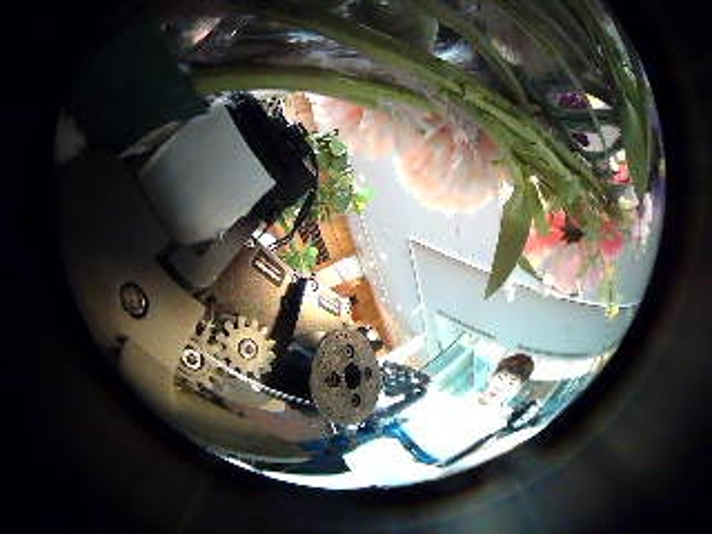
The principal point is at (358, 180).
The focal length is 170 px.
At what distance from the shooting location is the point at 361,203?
2.136m

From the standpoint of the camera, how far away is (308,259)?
2028 millimetres

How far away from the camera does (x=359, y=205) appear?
7.007 feet
